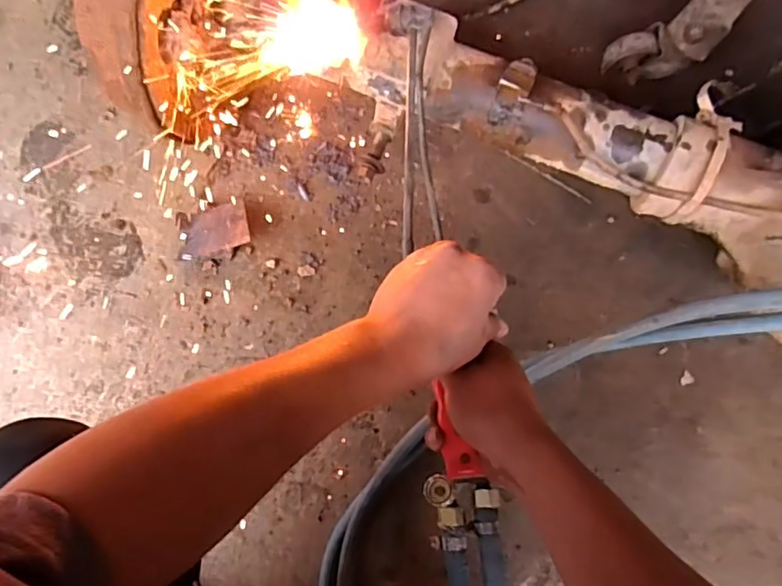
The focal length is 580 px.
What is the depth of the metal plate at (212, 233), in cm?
73.3
